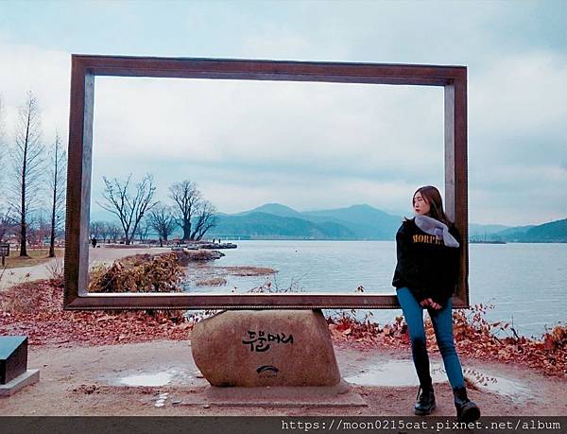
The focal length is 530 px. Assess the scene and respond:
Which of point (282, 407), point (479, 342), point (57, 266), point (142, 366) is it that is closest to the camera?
point (282, 407)

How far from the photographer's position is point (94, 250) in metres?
5.29

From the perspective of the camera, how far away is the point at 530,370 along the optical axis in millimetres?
5285

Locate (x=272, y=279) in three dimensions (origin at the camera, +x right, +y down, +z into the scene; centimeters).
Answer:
(-11, 66, 555)

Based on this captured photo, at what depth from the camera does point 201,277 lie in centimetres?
528

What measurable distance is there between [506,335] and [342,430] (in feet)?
14.7

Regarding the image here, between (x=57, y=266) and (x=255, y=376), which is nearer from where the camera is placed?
(x=255, y=376)

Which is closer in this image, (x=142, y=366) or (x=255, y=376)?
(x=255, y=376)

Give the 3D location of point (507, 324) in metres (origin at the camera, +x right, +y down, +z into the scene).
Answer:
(3.04, 1.46, 7.14)

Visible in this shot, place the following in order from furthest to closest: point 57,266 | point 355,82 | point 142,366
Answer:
point 57,266
point 142,366
point 355,82

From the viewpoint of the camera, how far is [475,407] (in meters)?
3.39

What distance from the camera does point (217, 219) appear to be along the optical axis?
16.6ft

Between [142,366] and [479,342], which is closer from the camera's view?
[142,366]

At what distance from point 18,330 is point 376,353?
16.1ft

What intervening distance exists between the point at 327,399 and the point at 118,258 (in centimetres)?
296

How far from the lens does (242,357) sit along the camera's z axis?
160 inches

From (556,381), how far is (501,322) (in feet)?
7.83

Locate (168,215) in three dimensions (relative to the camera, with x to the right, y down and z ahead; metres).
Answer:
(-1.10, -0.02, 5.04)

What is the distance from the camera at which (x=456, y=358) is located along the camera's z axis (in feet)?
11.6

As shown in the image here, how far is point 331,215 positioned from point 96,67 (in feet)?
8.20

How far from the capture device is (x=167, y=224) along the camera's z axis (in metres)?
5.08

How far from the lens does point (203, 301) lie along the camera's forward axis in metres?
4.12

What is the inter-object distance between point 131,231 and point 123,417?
1.99 m
